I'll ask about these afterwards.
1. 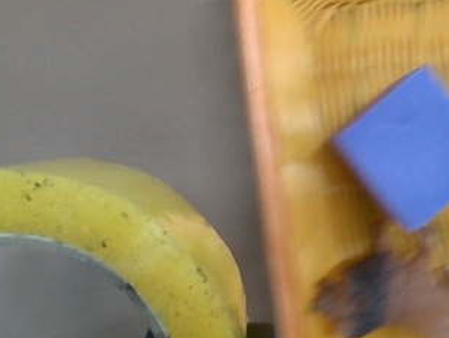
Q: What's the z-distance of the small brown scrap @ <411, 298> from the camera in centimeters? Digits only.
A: 29.9
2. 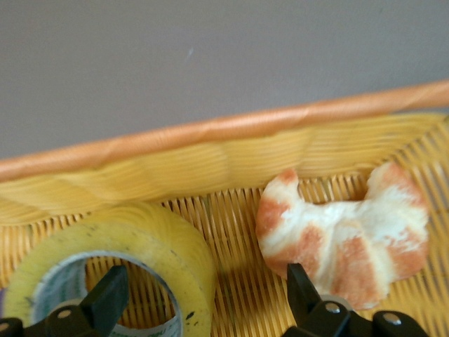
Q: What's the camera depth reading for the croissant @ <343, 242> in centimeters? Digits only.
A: 15.2
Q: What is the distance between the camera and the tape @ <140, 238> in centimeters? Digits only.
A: 14.0
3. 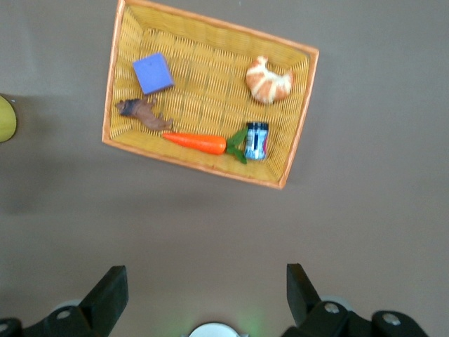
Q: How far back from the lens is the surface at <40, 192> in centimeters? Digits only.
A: 62.8
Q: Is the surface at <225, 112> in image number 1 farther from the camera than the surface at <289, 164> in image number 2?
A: Yep.
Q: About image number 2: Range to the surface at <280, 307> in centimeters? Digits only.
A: 19.2
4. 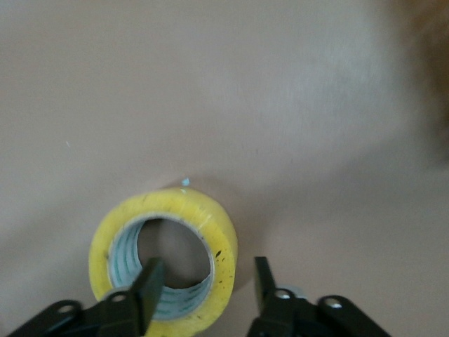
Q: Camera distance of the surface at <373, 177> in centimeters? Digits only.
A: 22.5
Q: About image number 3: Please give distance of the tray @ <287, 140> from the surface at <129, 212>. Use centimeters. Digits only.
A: 39.6
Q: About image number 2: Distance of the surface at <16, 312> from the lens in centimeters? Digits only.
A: 14.2
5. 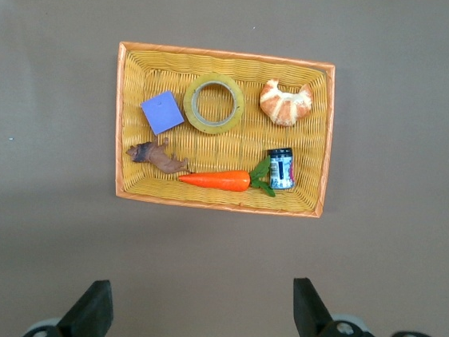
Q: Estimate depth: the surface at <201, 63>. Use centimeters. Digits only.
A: 58.8
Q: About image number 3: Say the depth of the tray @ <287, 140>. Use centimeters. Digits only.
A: 57.8
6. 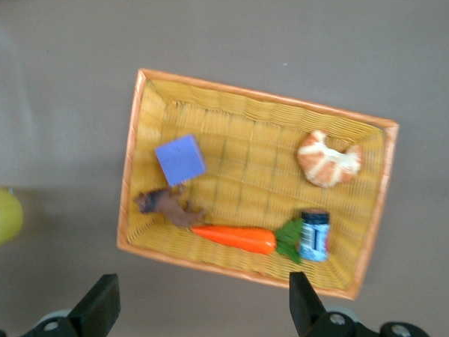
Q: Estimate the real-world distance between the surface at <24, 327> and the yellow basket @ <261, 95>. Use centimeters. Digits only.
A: 60.0
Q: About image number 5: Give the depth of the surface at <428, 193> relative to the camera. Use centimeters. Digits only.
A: 64.5
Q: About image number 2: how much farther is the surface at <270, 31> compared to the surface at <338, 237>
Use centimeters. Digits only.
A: 4.7
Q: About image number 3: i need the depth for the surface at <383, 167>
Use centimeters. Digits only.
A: 62.7
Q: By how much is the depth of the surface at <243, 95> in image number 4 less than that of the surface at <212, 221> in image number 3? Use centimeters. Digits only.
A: 40.6
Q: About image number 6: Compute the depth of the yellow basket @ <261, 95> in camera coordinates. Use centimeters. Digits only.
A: 42.0
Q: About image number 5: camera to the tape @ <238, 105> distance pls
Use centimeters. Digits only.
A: 58.8
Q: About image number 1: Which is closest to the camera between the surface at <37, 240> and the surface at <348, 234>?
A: surface at <37, 240>
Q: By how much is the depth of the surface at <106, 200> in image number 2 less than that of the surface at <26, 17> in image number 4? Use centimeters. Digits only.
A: 7.1
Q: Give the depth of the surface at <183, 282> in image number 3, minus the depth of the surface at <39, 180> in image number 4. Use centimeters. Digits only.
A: 41.8
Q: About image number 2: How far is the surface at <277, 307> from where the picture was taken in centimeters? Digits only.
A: 19.3
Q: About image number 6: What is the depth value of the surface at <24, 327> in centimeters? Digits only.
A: 53.5
